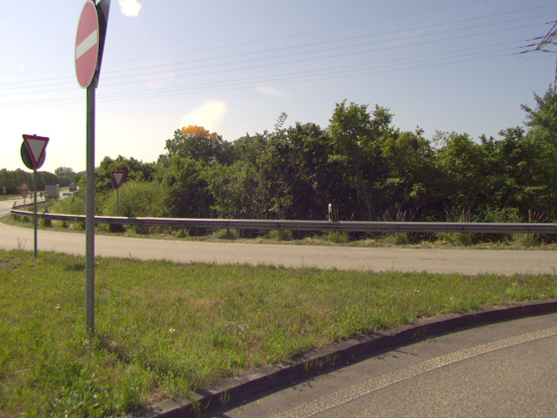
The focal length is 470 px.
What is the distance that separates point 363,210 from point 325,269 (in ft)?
55.6

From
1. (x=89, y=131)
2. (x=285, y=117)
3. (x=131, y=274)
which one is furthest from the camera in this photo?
(x=285, y=117)

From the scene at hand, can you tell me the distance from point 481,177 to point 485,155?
7.96 feet

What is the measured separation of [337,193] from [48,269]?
59.6ft

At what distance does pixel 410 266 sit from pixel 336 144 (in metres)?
12.1

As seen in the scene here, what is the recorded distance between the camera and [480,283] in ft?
25.6

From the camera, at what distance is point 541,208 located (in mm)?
25608

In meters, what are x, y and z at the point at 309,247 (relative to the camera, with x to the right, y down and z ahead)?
(0.91, 1.15, 14.54)

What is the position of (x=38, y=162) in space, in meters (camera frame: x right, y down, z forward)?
(-5.50, -1.03, 10.20)

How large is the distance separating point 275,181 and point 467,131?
9.04 metres

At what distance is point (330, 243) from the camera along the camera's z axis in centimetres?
1558

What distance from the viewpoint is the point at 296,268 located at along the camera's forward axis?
9.37 meters

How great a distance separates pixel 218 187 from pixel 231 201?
5.55 feet

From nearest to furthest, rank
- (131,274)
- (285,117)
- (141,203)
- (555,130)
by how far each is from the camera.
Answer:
(131,274), (285,117), (555,130), (141,203)

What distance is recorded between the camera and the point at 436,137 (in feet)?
85.8

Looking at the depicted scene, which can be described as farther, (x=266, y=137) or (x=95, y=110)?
(x=266, y=137)

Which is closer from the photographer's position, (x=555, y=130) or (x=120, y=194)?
(x=555, y=130)

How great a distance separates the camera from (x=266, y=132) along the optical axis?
24.6 meters

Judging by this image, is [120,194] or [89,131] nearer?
[89,131]

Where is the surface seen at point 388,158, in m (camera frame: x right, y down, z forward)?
(5.77, -2.59, 25.28)

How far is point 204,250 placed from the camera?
13.6 meters

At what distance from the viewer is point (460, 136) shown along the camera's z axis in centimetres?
2226

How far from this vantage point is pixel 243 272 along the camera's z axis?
27.8 feet
